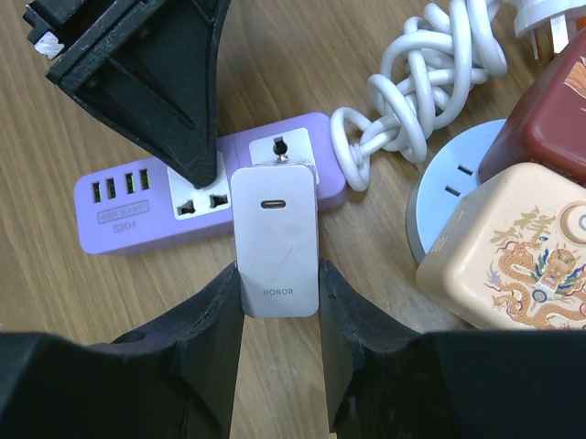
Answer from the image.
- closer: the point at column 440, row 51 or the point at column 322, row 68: The point at column 440, row 51.
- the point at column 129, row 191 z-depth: 20.9 centimetres.
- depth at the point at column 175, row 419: 6.7 centimetres.
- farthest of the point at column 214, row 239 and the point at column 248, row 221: The point at column 214, row 239.
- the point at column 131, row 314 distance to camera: 23.1 centimetres.
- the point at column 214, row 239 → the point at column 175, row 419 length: 16.7 centimetres.
